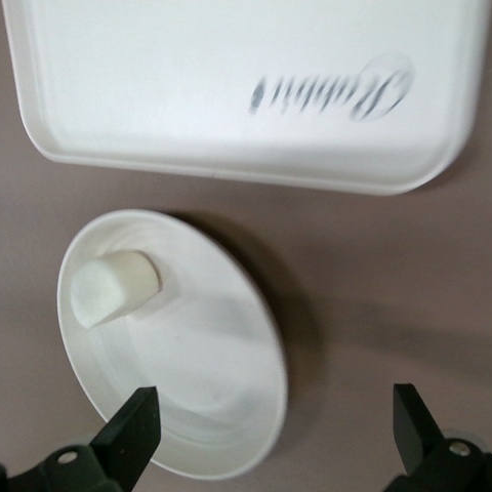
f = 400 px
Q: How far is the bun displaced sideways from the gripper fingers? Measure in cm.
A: left 10.7
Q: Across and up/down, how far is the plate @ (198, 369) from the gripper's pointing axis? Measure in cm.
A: left 6.3, then down 4.0
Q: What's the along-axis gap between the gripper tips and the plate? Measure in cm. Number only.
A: 11.4
